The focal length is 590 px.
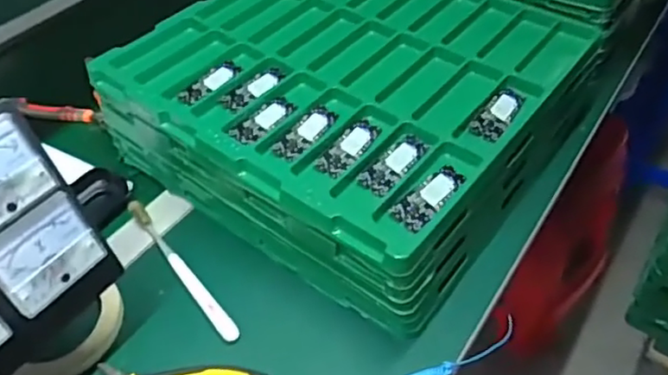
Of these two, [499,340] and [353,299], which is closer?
[353,299]

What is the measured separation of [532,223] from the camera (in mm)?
586

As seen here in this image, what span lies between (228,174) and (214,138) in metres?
0.035

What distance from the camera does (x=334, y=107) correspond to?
1.884 feet

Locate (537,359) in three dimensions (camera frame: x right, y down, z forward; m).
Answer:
(0.474, 0.398, 1.394)

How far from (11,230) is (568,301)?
4.179 ft

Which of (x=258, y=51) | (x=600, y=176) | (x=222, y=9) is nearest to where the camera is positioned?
(x=258, y=51)

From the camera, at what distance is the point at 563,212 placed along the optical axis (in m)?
1.281

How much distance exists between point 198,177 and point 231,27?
0.194 metres

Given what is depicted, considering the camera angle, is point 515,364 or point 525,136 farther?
point 515,364

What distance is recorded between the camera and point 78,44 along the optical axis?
1035mm

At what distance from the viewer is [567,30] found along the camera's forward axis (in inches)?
25.13

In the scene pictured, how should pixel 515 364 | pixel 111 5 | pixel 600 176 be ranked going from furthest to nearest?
pixel 515 364, pixel 600 176, pixel 111 5

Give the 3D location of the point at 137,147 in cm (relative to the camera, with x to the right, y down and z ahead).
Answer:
(-20.9, -4.3, 62.9)

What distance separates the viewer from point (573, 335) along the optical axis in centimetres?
141.9

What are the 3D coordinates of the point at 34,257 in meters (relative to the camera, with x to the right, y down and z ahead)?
(-0.197, 0.046, 0.393)

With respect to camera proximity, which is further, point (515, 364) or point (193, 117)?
point (515, 364)

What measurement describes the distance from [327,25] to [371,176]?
0.806ft

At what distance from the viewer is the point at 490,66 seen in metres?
0.585

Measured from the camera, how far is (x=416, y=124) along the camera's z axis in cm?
53.4

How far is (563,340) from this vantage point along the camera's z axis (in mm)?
1407

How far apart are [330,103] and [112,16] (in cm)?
66.6

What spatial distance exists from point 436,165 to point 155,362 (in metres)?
0.301
